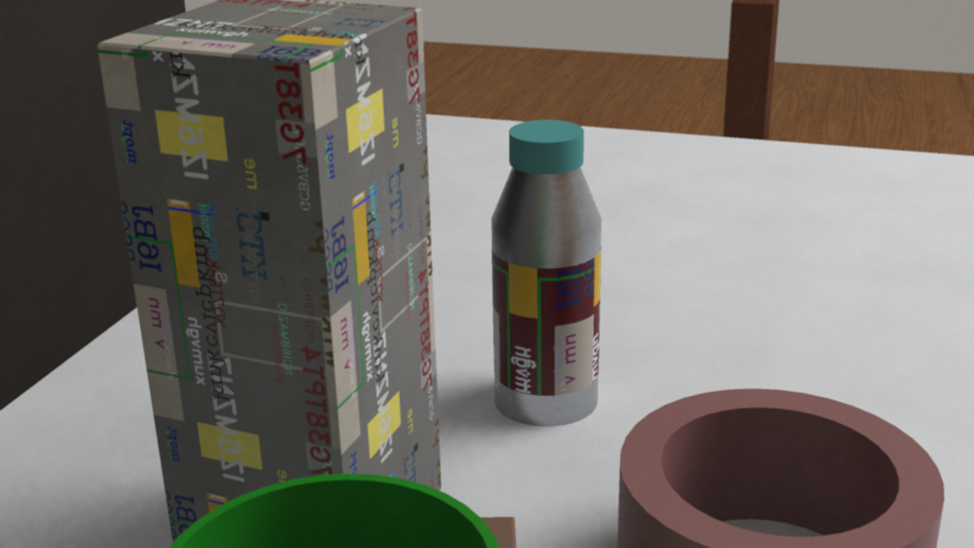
From the camera, how far is pixel (187, 27)? Reply in plain English.
From where the picture was taken, pixel (187, 27) is about 14.4 inches away.
Of the bottle at (546, 279) and pixel (393, 287), which sits deeper in the scene? Reply in plain English.
Comparing how far the bottle at (546, 279) and pixel (393, 287) are from the camera, the farther is the bottle at (546, 279).
From this vantage point, how far off is pixel (387, 213)? Reply in plain English.
Pixel (387, 213) sits 15.1 inches from the camera.
Camera-to-pixel (598, 186) range? Reply in plain English.
The distance between the lens and pixel (598, 186) is 30.8 inches.
